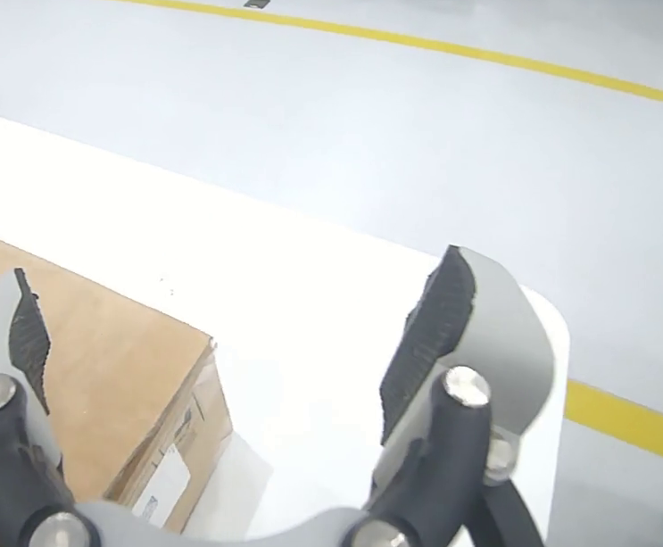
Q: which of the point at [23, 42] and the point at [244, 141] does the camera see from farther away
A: the point at [23, 42]
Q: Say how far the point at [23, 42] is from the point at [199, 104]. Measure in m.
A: 1.17 m
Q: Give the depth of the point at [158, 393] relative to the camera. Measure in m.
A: 0.20 m
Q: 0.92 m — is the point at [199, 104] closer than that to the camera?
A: no
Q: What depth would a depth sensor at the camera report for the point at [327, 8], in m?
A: 2.18 m
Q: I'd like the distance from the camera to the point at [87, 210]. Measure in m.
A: 0.48 m
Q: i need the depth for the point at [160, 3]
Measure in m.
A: 2.14 m
